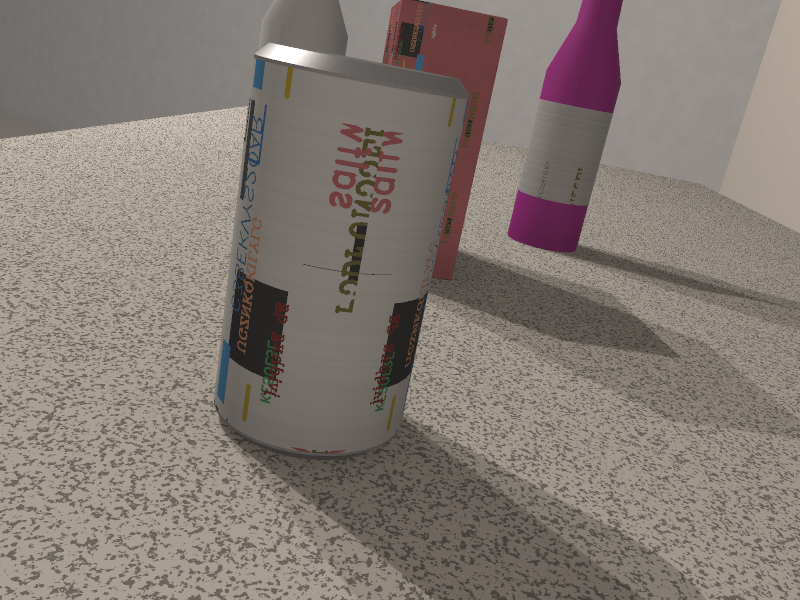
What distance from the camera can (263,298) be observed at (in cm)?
21.5

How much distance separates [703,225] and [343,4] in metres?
2.783

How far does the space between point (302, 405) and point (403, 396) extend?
39 mm

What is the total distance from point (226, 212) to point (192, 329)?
22.1cm

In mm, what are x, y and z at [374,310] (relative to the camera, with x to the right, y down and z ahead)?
(-8, 3, 216)

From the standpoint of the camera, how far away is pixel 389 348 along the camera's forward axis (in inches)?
8.85

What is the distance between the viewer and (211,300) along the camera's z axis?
348 mm

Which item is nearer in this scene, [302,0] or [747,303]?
[302,0]

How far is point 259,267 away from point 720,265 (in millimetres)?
572

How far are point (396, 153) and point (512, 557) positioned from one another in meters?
0.117

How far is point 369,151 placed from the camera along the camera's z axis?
198mm

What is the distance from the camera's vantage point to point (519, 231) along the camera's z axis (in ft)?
1.986

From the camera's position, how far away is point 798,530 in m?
0.246

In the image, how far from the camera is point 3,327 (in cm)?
28.0

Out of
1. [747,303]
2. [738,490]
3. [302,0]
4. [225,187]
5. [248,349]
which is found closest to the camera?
[248,349]

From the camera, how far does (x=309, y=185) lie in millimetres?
201

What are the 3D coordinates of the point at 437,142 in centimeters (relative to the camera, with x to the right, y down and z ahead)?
(1.1, -4.5, 20.7)

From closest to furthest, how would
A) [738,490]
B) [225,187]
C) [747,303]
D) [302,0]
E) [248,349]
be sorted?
[248,349], [738,490], [302,0], [747,303], [225,187]

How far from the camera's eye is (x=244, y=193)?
21.7 cm

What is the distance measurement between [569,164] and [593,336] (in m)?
0.215

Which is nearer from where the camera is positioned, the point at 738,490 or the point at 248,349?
the point at 248,349

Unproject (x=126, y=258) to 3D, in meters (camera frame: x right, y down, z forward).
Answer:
(-0.144, -0.022, 0.383)

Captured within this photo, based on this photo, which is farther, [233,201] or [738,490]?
[233,201]
